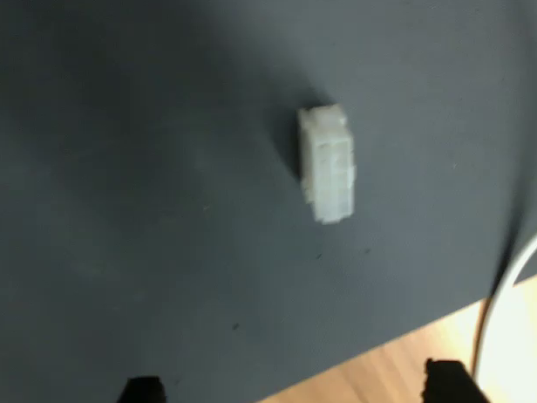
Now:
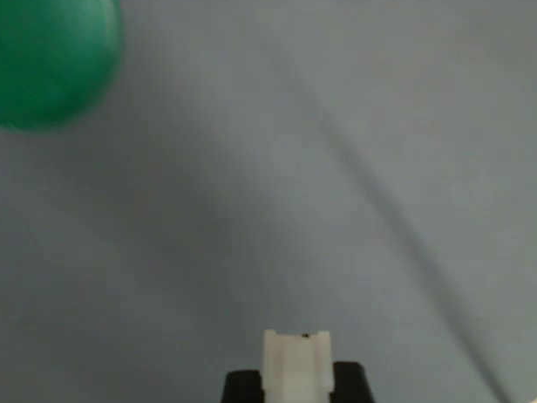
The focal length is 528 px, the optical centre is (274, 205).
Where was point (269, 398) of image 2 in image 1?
moved
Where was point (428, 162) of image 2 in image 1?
out of view
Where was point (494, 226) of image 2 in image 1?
[368, 50]
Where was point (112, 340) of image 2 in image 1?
out of view
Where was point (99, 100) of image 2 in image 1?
out of view
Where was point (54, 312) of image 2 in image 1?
out of view
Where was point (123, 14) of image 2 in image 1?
out of view
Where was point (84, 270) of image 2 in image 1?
out of view
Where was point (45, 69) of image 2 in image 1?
out of view
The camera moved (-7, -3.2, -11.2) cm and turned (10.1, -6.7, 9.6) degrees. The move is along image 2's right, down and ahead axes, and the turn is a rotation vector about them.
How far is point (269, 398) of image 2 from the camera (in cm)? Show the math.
In image 1: it moved, so can't triangulate
Estimated depth ~ 9.4 cm
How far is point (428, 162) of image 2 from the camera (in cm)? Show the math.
In image 1: out of view, so can't triangulate
Estimated depth ~ 25.0 cm
